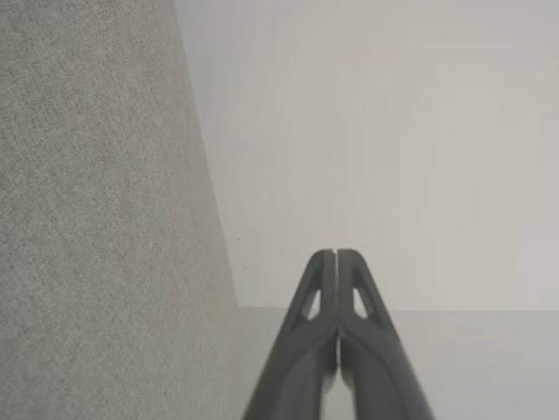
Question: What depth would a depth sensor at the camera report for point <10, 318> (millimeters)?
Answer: 179

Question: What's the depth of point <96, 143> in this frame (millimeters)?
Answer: 229

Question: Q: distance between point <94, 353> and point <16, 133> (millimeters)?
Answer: 114

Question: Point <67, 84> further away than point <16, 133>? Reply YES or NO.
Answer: YES

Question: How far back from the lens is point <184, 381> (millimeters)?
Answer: 347

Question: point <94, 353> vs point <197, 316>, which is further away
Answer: point <197, 316>

